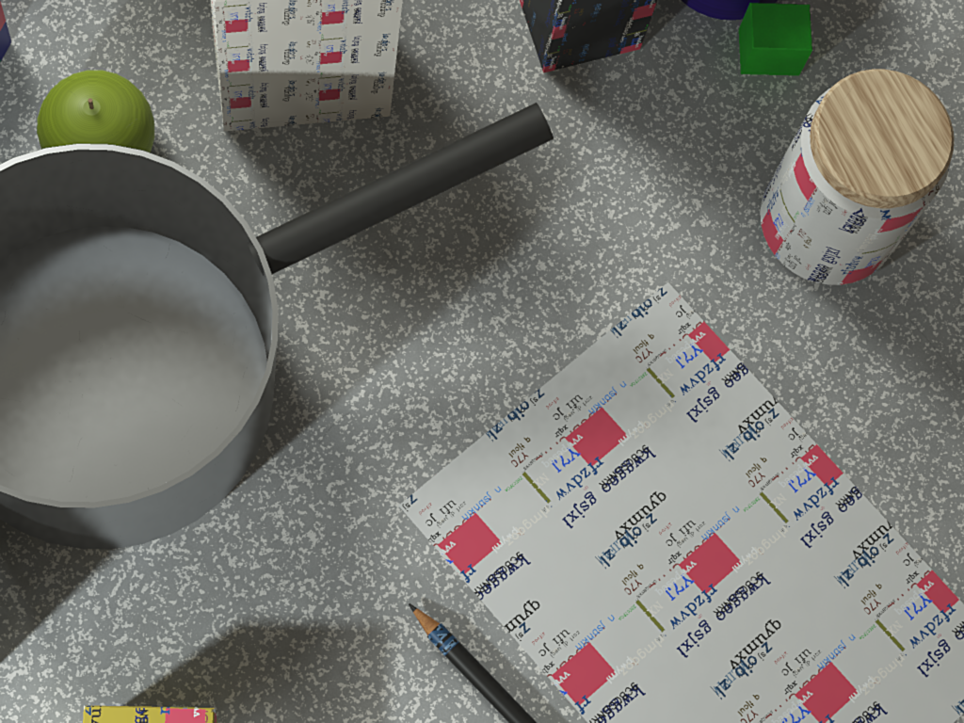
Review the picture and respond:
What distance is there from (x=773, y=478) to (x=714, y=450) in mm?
38

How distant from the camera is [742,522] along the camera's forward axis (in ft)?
4.267

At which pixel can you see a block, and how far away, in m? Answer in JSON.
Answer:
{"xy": [775, 39], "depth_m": 1.349}

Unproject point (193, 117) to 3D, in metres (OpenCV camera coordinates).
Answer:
(-0.171, -0.145, 1.345)

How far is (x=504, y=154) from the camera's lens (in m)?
1.208

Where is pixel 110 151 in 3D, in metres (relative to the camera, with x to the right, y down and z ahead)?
(-0.199, -0.113, 1.214)

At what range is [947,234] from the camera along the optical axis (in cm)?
136.3

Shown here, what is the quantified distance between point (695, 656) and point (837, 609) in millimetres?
87

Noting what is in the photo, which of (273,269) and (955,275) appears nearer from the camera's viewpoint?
(273,269)

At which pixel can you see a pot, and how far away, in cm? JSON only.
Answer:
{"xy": [158, 328], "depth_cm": 130.2}

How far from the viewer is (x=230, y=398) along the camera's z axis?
129.3cm

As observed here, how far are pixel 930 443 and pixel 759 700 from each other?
185 millimetres

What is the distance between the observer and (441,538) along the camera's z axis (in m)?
1.284

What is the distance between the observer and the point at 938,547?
4.285ft

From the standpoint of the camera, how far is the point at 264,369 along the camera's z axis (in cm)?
130.0

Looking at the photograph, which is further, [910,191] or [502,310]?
[502,310]

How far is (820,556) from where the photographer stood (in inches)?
51.12

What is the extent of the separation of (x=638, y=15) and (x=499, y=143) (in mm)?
173
